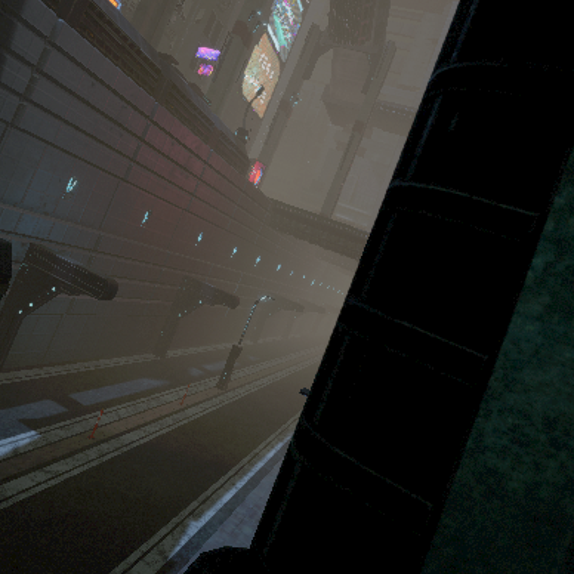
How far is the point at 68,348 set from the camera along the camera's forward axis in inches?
807

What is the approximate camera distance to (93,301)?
67.0ft

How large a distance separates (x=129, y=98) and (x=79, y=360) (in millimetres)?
12035

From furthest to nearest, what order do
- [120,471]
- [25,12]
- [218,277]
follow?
[218,277]
[120,471]
[25,12]

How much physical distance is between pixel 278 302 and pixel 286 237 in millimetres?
6072

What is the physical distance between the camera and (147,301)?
2506 centimetres

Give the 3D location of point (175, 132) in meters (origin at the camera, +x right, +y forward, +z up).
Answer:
(-5.21, 20.87, 7.15)

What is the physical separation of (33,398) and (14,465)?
4.26m

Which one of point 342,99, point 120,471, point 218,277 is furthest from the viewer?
point 342,99

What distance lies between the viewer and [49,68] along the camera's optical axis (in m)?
13.4

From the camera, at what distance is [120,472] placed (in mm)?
14532

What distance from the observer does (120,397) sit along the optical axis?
64.8ft

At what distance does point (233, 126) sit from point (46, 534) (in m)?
42.7

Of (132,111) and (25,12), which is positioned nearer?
(25,12)

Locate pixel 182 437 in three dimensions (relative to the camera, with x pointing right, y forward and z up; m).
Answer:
(-4.05, 18.75, -5.63)

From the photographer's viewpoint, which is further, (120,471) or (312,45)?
(312,45)

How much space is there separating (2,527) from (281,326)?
45807 millimetres

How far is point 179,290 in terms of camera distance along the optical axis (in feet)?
89.8

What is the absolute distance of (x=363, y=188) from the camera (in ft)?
209

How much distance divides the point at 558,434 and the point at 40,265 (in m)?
17.2

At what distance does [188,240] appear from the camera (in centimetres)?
2672

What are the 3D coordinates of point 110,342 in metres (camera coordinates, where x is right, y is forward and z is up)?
(-8.80, 23.40, -2.69)

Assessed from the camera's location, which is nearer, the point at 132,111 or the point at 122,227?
the point at 132,111
